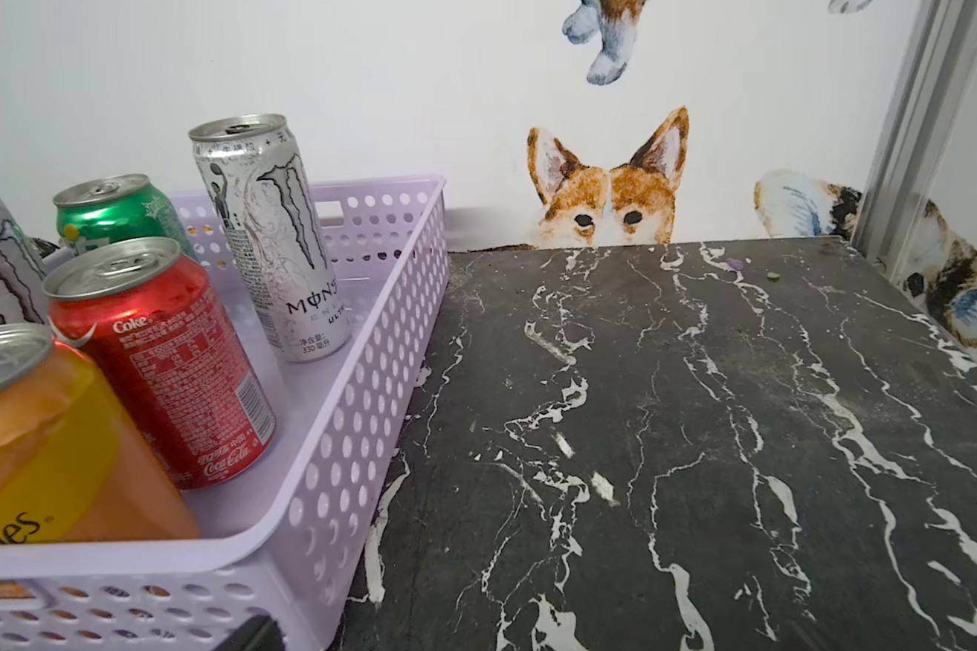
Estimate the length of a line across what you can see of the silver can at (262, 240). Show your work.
True size ≈ 5.4 cm
Edge pixels: (231, 252), (316, 220)
Size in pixels = √((316 − 231)² + (252 − 220)²) = 91 px
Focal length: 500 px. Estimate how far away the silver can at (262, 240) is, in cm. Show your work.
Distance = focal length × true size ÷ size in pixels = 500 × 5.4 ÷ 91 = 29.7 cm
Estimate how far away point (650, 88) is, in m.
0.430
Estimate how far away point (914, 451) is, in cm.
25.8
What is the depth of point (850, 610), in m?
0.199
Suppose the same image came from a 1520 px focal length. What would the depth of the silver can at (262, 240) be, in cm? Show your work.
Distance = focal length × true size ÷ size in pixels = 1520 × 5.4 ÷ 91 = 90.2 cm
